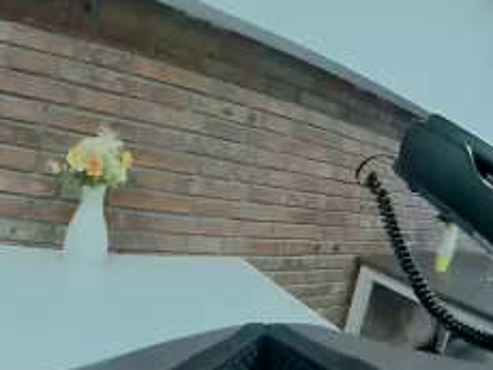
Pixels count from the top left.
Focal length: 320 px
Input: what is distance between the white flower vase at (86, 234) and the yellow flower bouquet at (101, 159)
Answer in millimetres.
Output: It's about 183 millimetres.
